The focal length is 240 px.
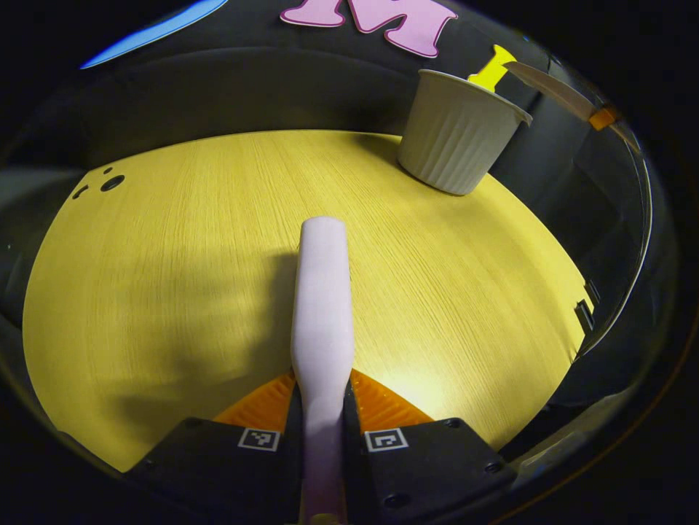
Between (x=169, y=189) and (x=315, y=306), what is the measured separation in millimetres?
291

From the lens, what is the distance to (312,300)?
0.127 meters

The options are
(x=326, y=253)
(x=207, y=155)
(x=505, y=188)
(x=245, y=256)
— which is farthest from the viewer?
(x=505, y=188)

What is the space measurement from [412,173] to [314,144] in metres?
0.200

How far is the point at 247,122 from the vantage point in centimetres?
35.9

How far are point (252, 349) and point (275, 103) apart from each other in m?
0.484

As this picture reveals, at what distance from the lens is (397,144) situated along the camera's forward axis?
514 mm

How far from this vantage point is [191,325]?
0.150m

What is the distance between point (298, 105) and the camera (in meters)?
0.370

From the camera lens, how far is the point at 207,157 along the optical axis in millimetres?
302

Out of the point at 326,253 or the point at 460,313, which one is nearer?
the point at 326,253

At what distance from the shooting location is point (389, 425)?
7.6cm

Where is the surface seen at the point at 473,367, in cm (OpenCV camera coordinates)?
(13.1, 12.0, 19.3)

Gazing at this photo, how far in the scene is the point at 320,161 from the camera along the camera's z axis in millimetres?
357

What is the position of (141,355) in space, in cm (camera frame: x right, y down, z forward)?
(-16.5, 8.6, 11.6)

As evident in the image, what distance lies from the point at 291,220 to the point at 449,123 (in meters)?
0.320

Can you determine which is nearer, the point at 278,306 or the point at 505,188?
the point at 278,306

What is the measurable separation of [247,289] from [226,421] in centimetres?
13.5

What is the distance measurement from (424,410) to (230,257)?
0.240m

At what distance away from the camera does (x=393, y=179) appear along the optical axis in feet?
1.227

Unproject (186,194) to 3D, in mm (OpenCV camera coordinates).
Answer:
(-209, -104, 238)

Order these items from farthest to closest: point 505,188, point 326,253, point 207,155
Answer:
point 505,188, point 207,155, point 326,253

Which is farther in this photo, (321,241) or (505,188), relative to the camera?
(505,188)
